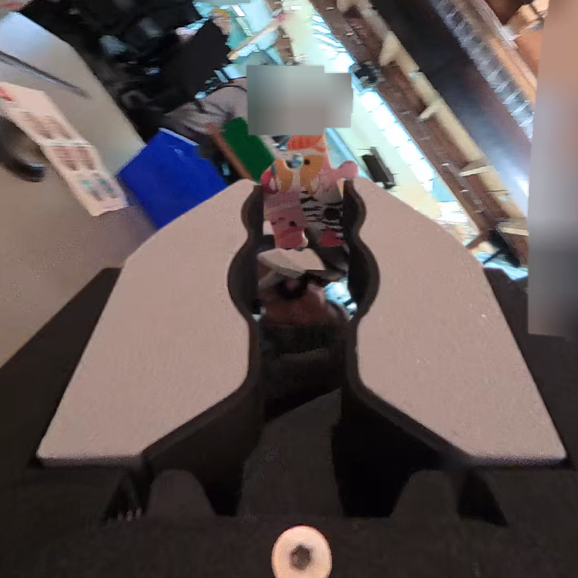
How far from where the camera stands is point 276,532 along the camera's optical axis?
5.5 centimetres

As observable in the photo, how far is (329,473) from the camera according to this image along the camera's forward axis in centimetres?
41.7

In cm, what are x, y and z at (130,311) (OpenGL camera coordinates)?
(-2.7, -0.3, -8.6)

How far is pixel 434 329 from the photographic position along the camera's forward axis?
0.266 feet

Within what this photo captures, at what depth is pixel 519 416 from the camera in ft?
0.226

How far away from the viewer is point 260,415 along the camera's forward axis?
0.082m

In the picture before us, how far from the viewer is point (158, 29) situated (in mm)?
3846

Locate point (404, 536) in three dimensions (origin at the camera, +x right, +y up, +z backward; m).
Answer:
(0.012, -0.025, -0.054)

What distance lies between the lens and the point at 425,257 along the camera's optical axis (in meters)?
0.095

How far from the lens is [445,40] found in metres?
4.124

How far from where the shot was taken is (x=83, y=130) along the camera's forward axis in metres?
0.756
